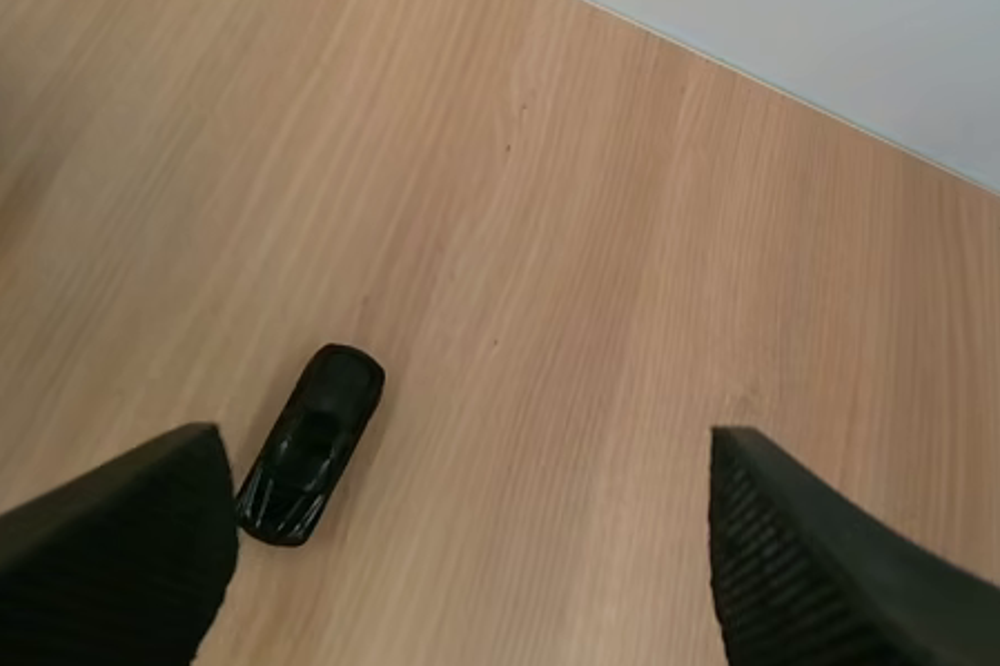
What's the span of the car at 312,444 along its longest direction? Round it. 7 cm
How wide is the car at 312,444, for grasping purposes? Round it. 3 cm
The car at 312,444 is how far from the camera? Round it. 28 cm
